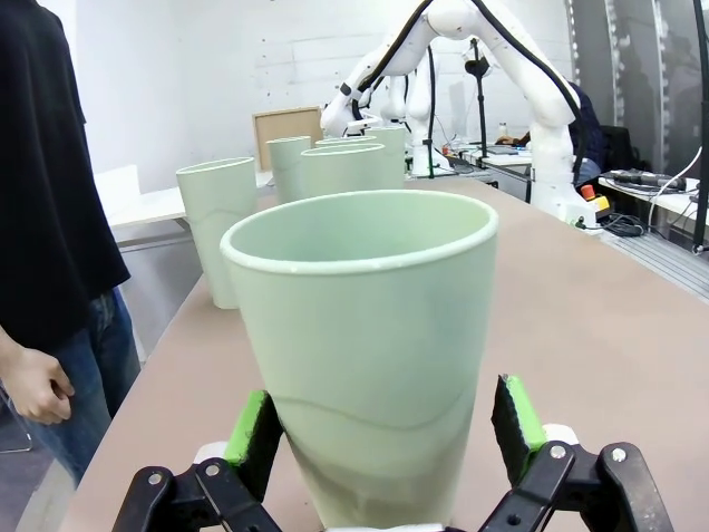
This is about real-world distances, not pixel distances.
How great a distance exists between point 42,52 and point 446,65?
3322 millimetres

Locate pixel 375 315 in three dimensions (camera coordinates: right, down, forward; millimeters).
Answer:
(4, 10, 80)

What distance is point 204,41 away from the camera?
314.1cm

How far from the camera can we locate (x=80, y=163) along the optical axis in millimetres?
547

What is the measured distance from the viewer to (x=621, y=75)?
307.1 centimetres

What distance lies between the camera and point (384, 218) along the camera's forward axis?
0.15m

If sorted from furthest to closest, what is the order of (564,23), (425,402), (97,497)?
(564,23) → (97,497) → (425,402)

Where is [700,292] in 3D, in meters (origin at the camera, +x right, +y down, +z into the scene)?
(0.716, 0.051, 0.614)

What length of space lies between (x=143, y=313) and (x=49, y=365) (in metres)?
1.80

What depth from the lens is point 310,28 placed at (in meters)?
3.28

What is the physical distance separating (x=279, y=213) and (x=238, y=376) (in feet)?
0.76

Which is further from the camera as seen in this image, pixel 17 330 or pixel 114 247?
pixel 114 247

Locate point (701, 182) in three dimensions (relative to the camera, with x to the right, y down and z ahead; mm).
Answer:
(657, -163, 549)

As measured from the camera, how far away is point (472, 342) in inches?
3.86

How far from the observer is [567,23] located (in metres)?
3.49

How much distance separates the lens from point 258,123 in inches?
91.37

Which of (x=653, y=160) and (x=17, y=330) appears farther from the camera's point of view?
(x=653, y=160)

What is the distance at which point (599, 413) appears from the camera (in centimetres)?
23.4

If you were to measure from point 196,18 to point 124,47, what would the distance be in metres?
1.44

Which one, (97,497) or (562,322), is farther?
(562,322)

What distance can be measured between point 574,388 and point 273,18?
12.724 feet

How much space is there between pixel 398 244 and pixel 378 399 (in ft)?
0.23

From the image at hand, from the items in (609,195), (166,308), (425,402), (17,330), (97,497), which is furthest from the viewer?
(166,308)
